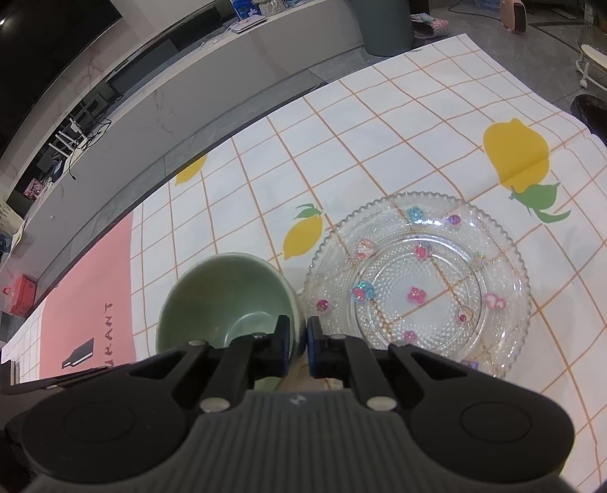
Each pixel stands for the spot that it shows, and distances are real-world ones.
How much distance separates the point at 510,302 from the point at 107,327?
385 millimetres

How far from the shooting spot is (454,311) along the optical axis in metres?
0.161

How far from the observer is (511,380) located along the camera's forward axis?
0.129 meters

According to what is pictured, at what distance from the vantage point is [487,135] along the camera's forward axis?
20.6cm

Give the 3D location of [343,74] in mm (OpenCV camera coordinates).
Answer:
(189, -783, 1040)

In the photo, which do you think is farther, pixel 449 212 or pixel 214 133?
pixel 214 133

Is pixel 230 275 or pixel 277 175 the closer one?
pixel 230 275

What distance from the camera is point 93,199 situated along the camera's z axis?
119.9 cm

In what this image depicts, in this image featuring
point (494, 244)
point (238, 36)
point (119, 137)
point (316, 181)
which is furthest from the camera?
point (119, 137)

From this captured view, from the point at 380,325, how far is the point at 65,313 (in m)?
0.443

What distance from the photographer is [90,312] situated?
11.59 inches

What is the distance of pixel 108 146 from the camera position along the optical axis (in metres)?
1.044

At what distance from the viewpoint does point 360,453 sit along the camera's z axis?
0.135ft

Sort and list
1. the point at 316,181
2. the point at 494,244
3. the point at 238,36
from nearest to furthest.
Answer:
1. the point at 494,244
2. the point at 316,181
3. the point at 238,36

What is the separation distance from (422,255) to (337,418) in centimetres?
15.6

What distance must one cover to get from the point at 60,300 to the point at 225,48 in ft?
3.696

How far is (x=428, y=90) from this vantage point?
10.11 inches

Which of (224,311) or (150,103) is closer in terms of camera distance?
(224,311)

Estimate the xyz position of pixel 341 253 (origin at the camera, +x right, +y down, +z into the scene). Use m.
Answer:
(0.031, -0.002, 0.207)

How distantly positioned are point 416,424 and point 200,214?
0.281m

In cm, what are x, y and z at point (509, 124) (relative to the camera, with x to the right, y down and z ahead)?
(21.0, -13.1, 20.3)

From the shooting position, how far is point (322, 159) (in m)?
0.260

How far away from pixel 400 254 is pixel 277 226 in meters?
0.106
